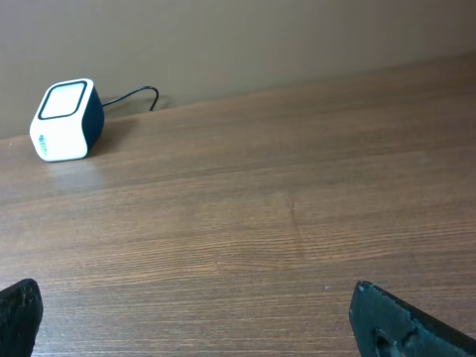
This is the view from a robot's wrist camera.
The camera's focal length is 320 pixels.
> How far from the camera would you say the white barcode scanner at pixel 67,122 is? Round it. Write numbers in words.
nineteen inches
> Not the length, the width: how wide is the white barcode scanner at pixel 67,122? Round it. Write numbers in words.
four inches
